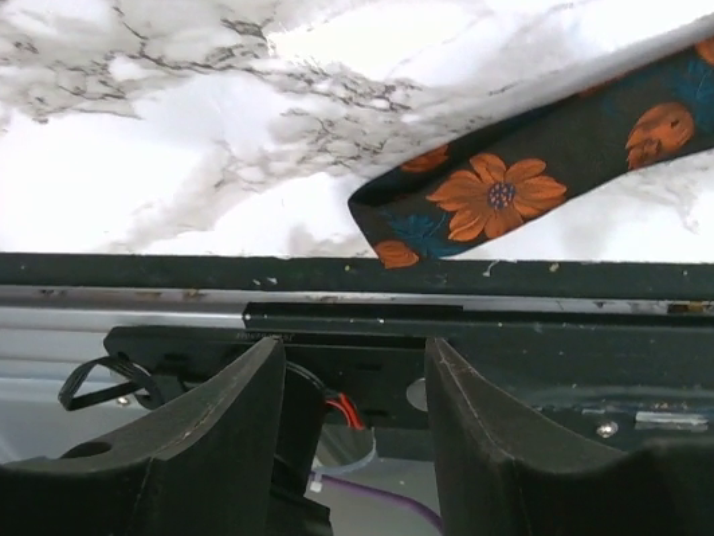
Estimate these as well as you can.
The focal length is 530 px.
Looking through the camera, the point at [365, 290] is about twenty-six centimetres away.
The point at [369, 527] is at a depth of forty centimetres.
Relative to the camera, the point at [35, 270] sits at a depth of twenty-nine centimetres.
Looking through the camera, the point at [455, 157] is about nineteen centimetres away.
